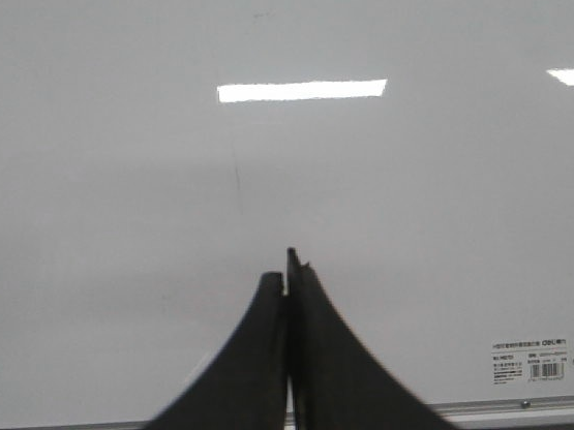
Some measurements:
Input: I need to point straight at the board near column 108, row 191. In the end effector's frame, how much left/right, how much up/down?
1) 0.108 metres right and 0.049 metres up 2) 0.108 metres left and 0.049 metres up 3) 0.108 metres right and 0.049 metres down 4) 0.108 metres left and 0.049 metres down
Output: 4) 0.108 metres left and 0.049 metres down
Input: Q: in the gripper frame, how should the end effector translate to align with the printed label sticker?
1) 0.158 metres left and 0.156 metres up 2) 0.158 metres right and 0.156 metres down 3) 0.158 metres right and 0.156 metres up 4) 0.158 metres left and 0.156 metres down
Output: 2) 0.158 metres right and 0.156 metres down
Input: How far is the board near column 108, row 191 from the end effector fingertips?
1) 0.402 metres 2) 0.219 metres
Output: 2) 0.219 metres
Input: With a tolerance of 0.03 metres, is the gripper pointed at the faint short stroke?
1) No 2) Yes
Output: 1) No
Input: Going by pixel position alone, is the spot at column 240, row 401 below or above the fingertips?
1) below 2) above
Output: 1) below
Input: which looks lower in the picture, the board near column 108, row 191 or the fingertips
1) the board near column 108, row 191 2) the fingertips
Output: 2) the fingertips
